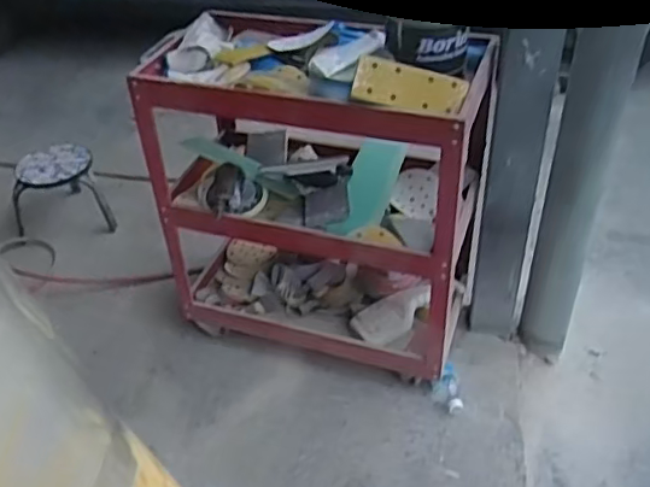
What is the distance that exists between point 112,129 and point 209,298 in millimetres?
1316

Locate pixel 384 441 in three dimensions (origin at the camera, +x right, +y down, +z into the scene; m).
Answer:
(0.131, 0.443, 1.532)

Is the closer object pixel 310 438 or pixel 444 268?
pixel 444 268

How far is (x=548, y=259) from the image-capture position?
1.563 metres

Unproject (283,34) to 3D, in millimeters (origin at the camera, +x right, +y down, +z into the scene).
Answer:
(-89, -452, 1472)

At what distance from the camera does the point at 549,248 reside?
155.3 centimetres

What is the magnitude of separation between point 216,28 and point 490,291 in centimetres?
87.1

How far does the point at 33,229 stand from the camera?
202.7 cm

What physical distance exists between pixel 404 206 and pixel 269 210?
0.298 metres

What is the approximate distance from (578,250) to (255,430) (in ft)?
2.715

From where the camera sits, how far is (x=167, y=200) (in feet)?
4.798

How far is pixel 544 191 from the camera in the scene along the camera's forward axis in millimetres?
1500

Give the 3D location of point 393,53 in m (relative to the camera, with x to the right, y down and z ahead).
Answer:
(0.123, -0.342, 1.237)

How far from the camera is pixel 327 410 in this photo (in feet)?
5.224

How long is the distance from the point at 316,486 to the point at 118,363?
0.593 meters

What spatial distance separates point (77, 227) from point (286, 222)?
925mm

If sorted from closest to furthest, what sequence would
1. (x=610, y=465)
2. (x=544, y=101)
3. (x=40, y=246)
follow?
1. (x=544, y=101)
2. (x=610, y=465)
3. (x=40, y=246)

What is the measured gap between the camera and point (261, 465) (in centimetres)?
149.4

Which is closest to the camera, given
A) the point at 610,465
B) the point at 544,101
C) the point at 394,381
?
the point at 544,101

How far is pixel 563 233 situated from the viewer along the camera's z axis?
151.5 cm

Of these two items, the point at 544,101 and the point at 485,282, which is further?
the point at 485,282

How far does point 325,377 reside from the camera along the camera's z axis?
5.388 ft

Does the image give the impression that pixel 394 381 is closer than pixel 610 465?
No
